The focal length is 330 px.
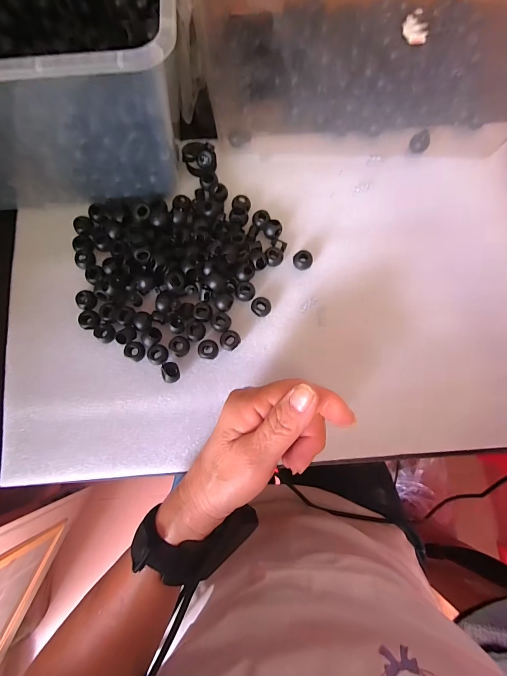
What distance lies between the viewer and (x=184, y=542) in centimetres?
22.5

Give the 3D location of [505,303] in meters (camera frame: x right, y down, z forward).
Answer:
(0.225, -0.030, 0.305)

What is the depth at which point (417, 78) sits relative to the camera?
1.165 ft

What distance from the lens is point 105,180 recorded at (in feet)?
0.94

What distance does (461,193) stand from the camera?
33.0 cm

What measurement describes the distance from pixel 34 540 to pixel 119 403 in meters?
0.66

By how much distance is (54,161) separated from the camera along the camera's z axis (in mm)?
258

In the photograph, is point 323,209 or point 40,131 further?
point 323,209

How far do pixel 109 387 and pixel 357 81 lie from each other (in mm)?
380

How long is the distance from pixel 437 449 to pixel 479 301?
0.450 ft

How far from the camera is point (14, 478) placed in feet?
0.87

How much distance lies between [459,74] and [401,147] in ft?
0.34

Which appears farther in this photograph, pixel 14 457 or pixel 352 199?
pixel 352 199

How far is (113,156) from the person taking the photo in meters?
0.26

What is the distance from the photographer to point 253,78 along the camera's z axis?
35.2 cm

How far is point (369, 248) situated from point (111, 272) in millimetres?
237

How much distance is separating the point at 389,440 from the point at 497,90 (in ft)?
1.22

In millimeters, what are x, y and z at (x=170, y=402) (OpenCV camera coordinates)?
(-72, 56, 284)

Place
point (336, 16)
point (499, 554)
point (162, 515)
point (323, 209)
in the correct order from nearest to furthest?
point (162, 515) → point (323, 209) → point (336, 16) → point (499, 554)

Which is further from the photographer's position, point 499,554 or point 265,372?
point 499,554

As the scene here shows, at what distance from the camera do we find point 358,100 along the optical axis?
1.128 ft

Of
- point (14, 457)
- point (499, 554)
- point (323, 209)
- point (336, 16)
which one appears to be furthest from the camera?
point (499, 554)

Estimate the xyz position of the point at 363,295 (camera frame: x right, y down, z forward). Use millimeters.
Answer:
(99, -38, 306)
